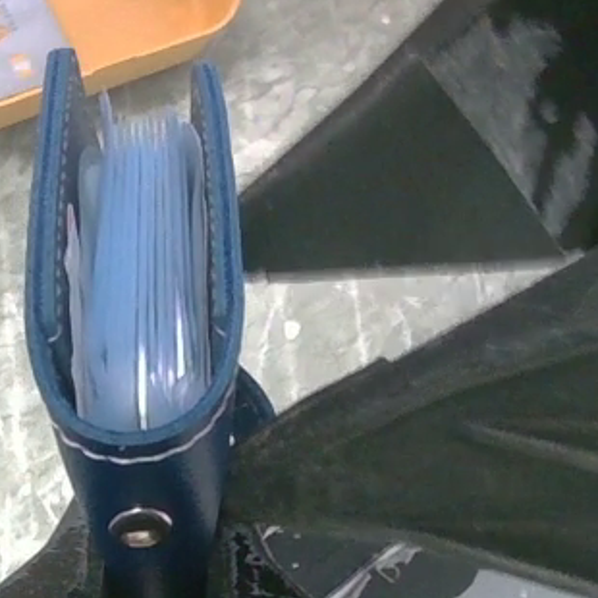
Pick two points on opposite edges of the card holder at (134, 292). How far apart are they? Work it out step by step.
True size ≈ 1.9 cm
Edge pixels: (45, 404), (232, 404)
Size in the image = 232 - 45 = 187 px
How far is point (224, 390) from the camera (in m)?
0.09
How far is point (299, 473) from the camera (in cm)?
11.0
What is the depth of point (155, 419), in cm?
8.7
